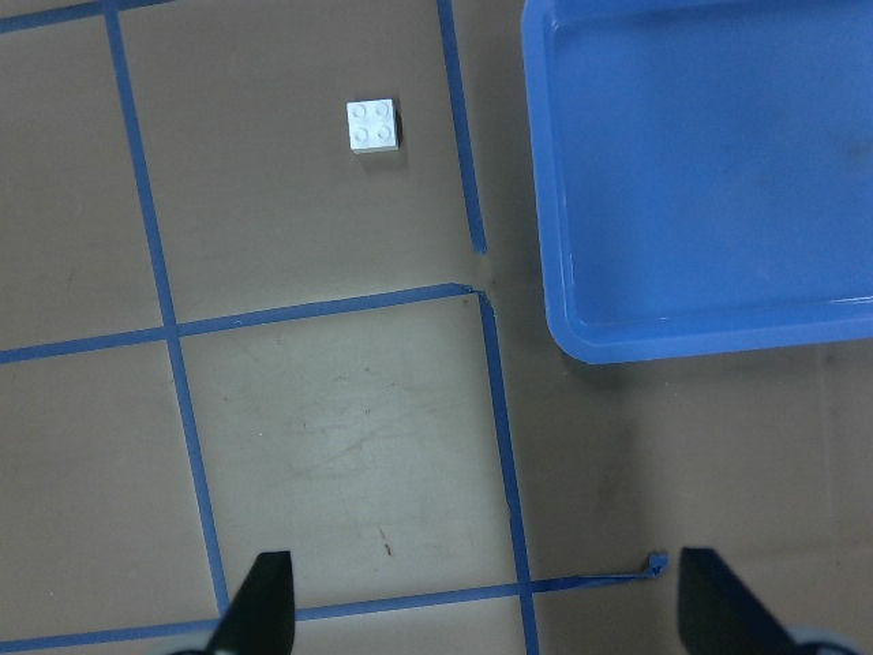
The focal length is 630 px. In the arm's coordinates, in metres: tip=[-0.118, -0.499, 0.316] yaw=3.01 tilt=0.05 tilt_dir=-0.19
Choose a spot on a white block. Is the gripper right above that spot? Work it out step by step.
White block: at (371, 116)
Where the gripper would land: (476, 362)
Gap right in the image ~ -0.073 m
Gap up in the image ~ 0.179 m
Image right, in the arm's axes = (cos(yaw), sin(yaw)) = (cos(3.01), sin(3.01)) = (-0.991, 0.131)
Image up, in the arm's axes = (-sin(yaw), cos(yaw)) = (-0.131, -0.991)
Move = gap right * image right + gap up * image up = -0.073 * (-0.991, 0.131) + 0.179 * (-0.131, -0.991) = (0.049, -0.187) m
Target = tip + move = (-0.118, -0.499) + (0.049, -0.187) = (-0.069, -0.686) m
Length of the move = sqrt(0.049**2 + (-0.187)**2) = 0.193 m
Lined up (within 0.02 m)? 0.193 >= 0.02, so no
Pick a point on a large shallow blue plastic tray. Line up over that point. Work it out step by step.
Large shallow blue plastic tray: at (701, 128)
Where the gripper would land: (476, 362)
Gap right in the image ~ 0.163 m
Gap up in the image ~ 0.167 m
Image right, in the arm's axes = (cos(yaw), sin(yaw)) = (cos(3.01), sin(3.01)) = (-0.991, 0.131)
Image up, in the arm's axes = (-sin(yaw), cos(yaw)) = (-0.131, -0.991)
Move = gap right * image right + gap up * image up = 0.163 * (-0.991, 0.131) + 0.167 * (-0.131, -0.991) = (-0.183, -0.144) m
Target = tip + move = (-0.118, -0.499) + (-0.183, -0.144) = (-0.301, -0.643) m
Length of the move = sqrt((-0.183)**2 + (-0.144)**2) = 0.233 m
Lined up before moving (within 0.02 m)? 0.233 >= 0.02, so no
